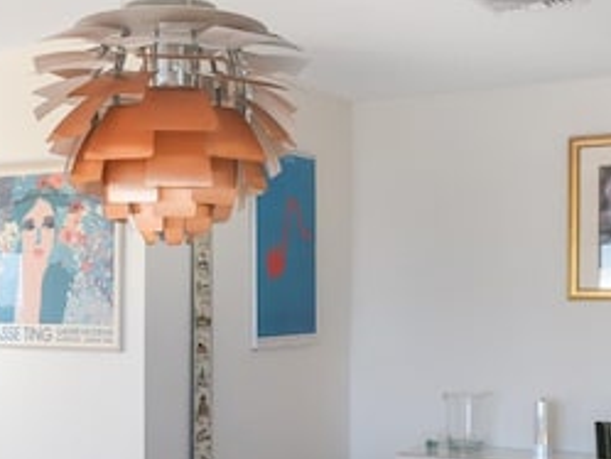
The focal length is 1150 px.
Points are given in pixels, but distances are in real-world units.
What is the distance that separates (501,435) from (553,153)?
135cm

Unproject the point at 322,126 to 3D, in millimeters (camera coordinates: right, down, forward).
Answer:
(80, -496, 5641)

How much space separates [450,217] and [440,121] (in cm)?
47

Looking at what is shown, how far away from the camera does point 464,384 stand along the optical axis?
18.3ft

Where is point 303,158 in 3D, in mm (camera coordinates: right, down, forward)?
(-15, -334, 5489)

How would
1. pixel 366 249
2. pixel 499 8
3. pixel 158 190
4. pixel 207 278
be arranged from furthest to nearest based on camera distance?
pixel 366 249 > pixel 207 278 > pixel 499 8 > pixel 158 190

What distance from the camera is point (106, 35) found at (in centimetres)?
232

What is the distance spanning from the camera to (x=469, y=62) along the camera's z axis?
16.2ft

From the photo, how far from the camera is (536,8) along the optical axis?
159 inches

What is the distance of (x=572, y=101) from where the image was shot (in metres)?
5.39

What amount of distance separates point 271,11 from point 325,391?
2.28 metres

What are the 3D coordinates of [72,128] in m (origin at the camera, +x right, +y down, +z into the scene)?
(-0.48, -0.20, 2.33)

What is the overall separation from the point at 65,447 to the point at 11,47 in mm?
1623

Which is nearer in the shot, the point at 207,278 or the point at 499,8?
the point at 499,8

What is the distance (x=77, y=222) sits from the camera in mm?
4595

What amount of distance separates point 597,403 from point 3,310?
268 centimetres

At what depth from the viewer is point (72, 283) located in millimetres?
4605

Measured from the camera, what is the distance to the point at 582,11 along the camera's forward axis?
410cm

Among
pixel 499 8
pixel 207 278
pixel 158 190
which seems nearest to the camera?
pixel 158 190

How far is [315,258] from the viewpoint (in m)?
5.60

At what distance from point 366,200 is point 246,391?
1.34 metres

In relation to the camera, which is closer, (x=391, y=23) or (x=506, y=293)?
(x=391, y=23)

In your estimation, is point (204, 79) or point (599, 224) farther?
point (599, 224)
